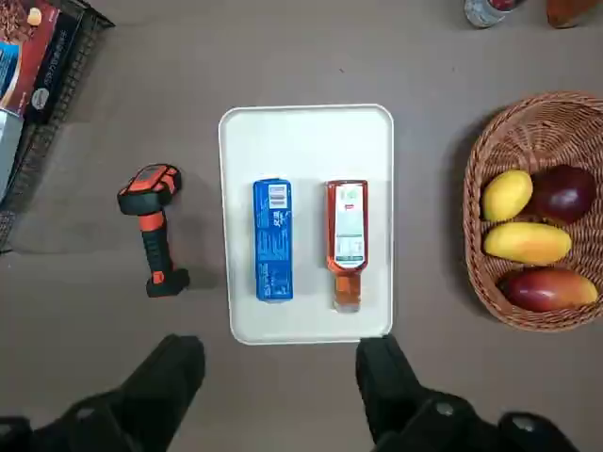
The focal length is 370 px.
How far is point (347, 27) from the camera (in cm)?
53.5
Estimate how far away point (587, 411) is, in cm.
62.1
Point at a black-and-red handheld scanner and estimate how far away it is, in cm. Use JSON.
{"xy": [152, 188], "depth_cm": 49.1}
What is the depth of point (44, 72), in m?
0.494
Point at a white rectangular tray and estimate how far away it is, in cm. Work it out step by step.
Location: (308, 146)
Opposite edges: (305, 107), (311, 342)
Apparent span = √((311 - 305)² + (342 - 107)²) = 235 px
Real span ≈ 37.7 cm
Distance from the camera = focal length · real span / apparent span = 370 · 37.7 / 235 = 59.4 cm
